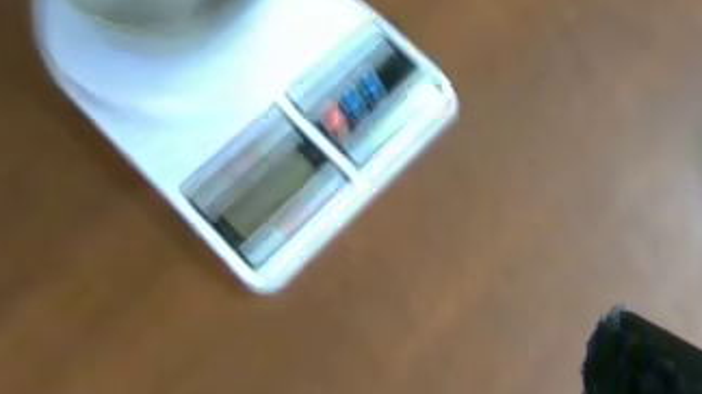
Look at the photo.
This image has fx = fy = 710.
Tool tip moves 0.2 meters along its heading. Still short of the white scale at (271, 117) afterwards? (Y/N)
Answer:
Y
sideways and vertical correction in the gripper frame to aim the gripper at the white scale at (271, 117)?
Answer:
0.001 meters to the right, then 0.101 meters down
